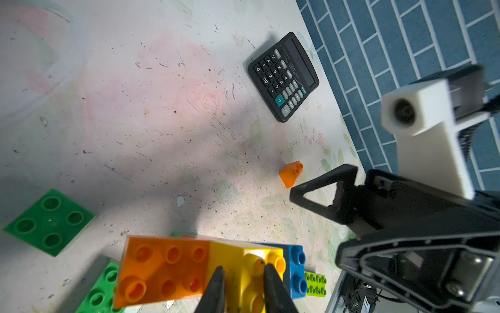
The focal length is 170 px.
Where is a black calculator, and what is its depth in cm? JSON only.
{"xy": [282, 72], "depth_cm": 34.3}
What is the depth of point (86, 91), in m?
0.174
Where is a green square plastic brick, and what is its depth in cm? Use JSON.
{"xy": [51, 223], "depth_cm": 11.7}
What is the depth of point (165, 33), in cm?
23.6
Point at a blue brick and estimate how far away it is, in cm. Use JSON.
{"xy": [386, 16], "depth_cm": 44.2}
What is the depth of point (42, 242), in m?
0.113
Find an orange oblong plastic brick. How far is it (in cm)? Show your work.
Pixel: (290, 173)
Edges: (283, 182), (300, 162)
Size in the image = √((300 − 283)² + (182 − 162)²) = 26 px
Actual size ≈ 4.4 cm
Depth = focal length × actual size ÷ size in the image = 170 × 4.4 ÷ 26 = 28.8 cm
